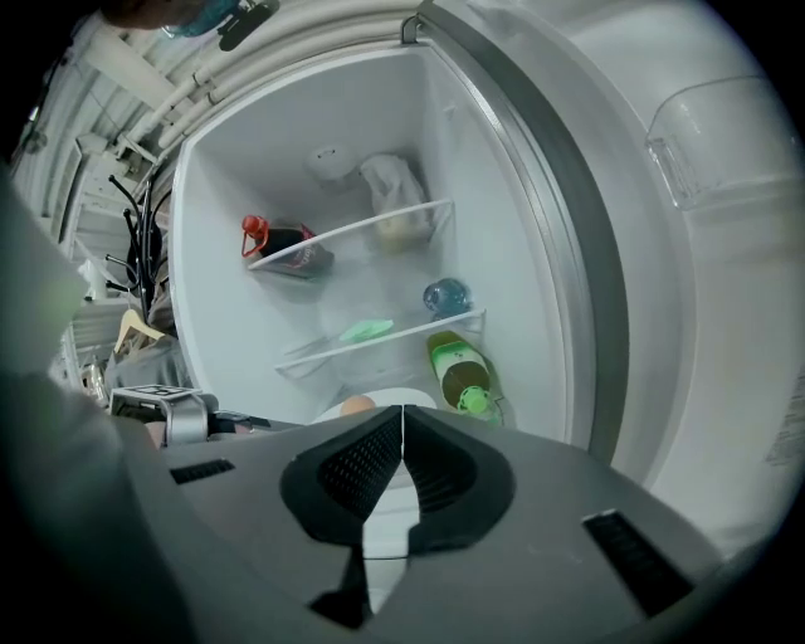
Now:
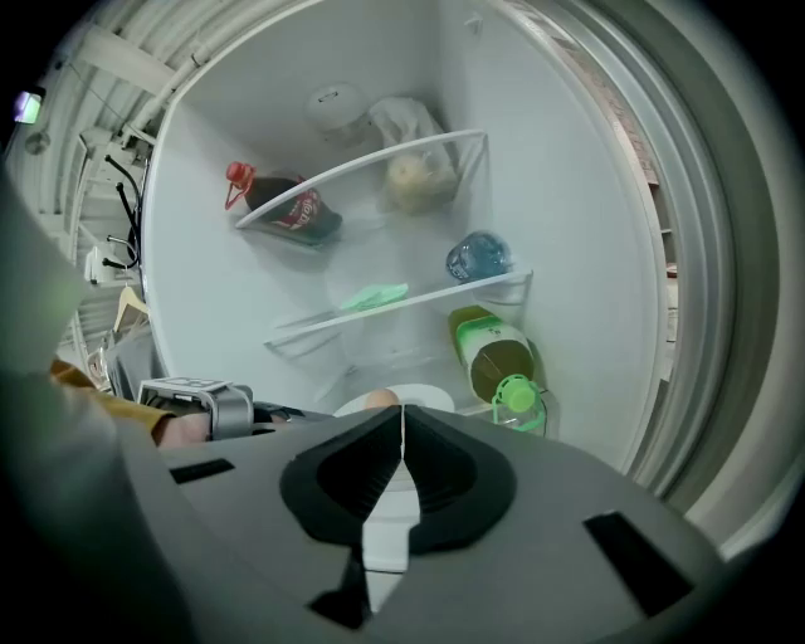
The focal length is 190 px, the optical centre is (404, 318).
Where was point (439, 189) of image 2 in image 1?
[417, 235]
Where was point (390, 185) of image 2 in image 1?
[376, 231]
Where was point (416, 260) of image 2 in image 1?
[399, 292]
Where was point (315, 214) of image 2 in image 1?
[313, 256]
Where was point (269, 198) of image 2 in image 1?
[279, 246]
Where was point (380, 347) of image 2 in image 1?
[368, 368]
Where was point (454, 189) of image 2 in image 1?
[429, 236]
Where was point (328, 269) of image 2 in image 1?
[322, 299]
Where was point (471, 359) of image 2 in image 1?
[441, 376]
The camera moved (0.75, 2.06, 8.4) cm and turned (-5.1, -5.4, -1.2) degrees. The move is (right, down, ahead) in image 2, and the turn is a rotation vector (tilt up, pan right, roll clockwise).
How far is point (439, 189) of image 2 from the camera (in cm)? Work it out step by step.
In image 1: (417, 235)
Lens distortion: too large to triangulate
Depth ≈ 33.4 cm
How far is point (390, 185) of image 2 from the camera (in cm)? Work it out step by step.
In image 1: (376, 231)
Lens distortion: too large to triangulate
Depth ≈ 32.2 cm
